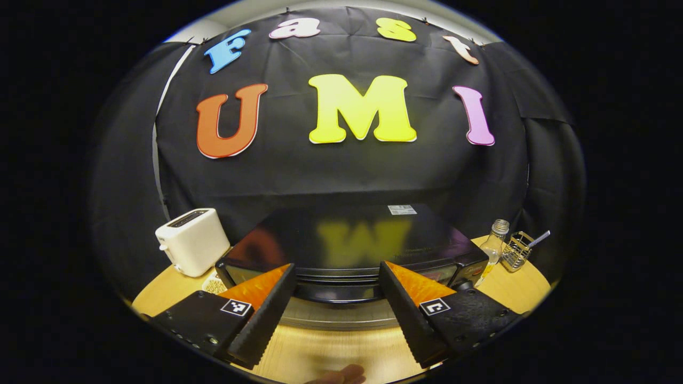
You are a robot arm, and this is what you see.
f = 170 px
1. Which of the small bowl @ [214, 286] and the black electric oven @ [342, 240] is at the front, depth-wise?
the black electric oven
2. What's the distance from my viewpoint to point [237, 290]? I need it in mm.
82 millimeters
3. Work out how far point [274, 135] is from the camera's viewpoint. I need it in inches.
17.3 inches
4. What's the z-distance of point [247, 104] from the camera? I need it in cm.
42.1 centimeters
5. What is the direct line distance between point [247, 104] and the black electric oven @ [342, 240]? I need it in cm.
54.5 centimeters
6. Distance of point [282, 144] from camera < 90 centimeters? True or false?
true
